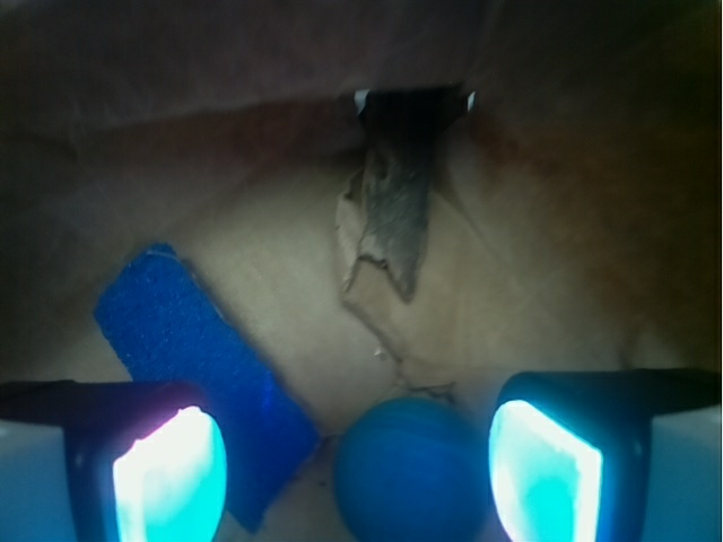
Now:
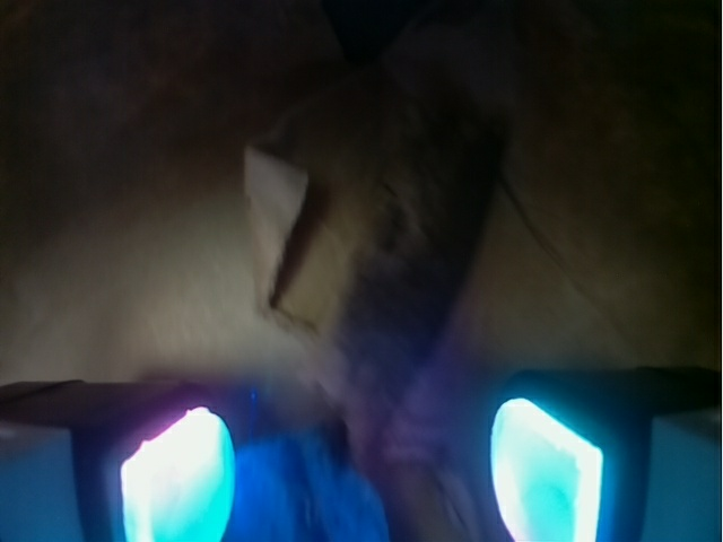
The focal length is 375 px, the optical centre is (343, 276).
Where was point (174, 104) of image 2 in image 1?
[274, 169]
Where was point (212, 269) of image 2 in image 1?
[296, 272]
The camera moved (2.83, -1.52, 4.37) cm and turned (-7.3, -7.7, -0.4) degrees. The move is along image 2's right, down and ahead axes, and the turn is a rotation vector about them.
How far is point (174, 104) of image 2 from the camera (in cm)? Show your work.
In image 1: (274, 169)
Lens distortion: small
Corrected for the turn = (274, 169) rotated by (7.3, 7.7, 0.4) degrees = (324, 117)
Parallax in x = 324 - 174 = 150 px
Pixels from centre = 324 - 343 = -19 px
Depth = (focal length · move right - pixels from centre · move ahead) / parallax = (375 · 2.83 - (-19) · 4.37) / 150 = (1061.25 - (-83.03)) / 150 = 1144.28 / 150 = 7.6 cm
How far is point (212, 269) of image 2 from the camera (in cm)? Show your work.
In image 1: (296, 272)
Lens distortion: small
Corrected for the turn = (296, 272) rotated by (7.3, 7.7, 0.4) degrees = (347, 224)
Parallax in x = 347 - 212 = 135 px
Pixels from centre = 347 - 343 = 4 px
Depth = (focal length · move right - pixels from centre · move ahead) / parallax = (375 · 2.83 - 4 · 4.37) / 135 = (1061.25 - 17.48) / 135 = 1043.77 / 135 = 7.7 cm
